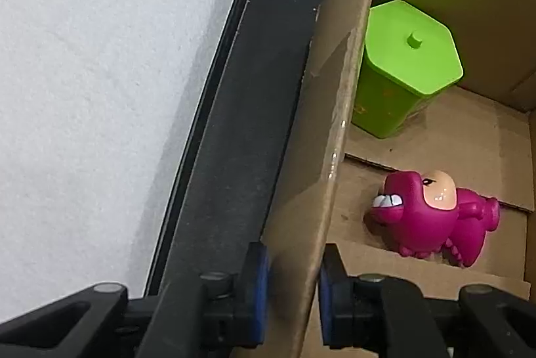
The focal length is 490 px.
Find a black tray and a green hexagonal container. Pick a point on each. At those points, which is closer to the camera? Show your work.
Black tray: pixel (227, 108), depth ≈ 23.3 cm
Green hexagonal container: pixel (405, 68), depth ≈ 20.1 cm
Comparison: 20.1 < 23.3
Closer to the camera: green hexagonal container
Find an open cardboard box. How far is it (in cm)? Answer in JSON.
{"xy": [326, 173], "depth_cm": 13.7}
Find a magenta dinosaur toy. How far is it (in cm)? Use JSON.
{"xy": [431, 219], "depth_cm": 20.2}
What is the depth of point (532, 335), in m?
0.08
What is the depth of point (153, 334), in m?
0.08
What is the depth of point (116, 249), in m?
0.20
